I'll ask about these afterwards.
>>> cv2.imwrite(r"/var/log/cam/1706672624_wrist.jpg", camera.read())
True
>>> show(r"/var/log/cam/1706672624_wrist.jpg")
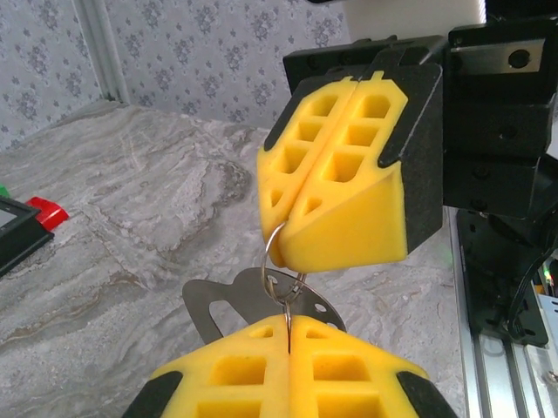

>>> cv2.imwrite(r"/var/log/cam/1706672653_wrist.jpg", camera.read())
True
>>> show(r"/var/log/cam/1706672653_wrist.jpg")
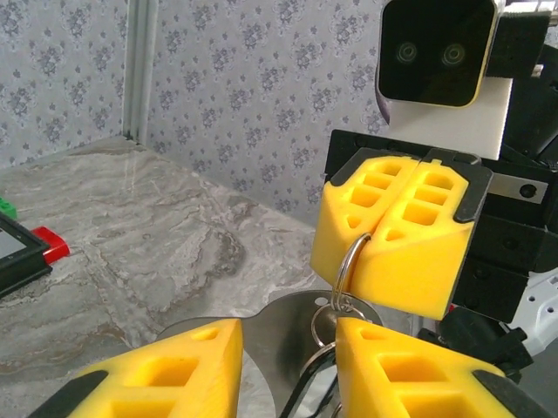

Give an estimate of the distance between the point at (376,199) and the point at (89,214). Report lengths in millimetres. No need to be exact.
543 mm
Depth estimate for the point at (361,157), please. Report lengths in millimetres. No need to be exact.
143 mm
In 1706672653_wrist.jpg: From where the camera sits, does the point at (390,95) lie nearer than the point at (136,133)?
Yes
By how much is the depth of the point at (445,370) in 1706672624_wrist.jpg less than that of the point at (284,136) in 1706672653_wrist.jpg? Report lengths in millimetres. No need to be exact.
423 mm
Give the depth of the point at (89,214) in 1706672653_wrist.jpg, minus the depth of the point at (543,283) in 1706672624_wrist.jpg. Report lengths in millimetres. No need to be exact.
142 mm
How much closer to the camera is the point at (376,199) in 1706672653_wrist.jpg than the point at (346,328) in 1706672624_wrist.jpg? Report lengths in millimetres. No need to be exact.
221 mm
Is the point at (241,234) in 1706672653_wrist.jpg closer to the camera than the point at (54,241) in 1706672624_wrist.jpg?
No
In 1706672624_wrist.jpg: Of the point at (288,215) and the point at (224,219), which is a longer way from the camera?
The point at (224,219)
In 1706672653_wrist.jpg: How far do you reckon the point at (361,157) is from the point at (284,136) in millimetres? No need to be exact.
606 mm
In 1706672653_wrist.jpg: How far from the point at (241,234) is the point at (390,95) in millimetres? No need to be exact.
490 mm
